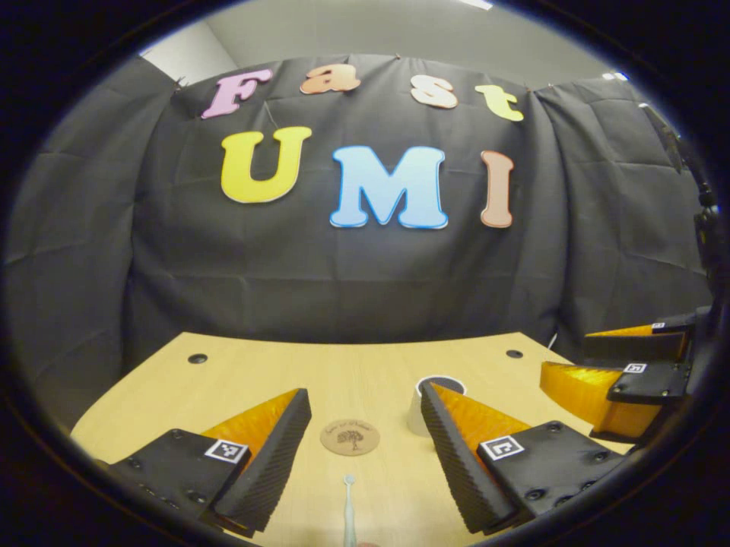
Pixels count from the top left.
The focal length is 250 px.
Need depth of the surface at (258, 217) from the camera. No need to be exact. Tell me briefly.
I'd estimate 64 cm.
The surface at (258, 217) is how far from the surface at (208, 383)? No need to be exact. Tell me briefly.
About 52 cm, straight-line.
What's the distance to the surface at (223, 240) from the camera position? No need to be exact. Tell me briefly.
The surface at (223, 240) sits about 65 cm away.
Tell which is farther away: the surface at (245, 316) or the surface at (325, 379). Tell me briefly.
The surface at (245, 316) lies farther out.
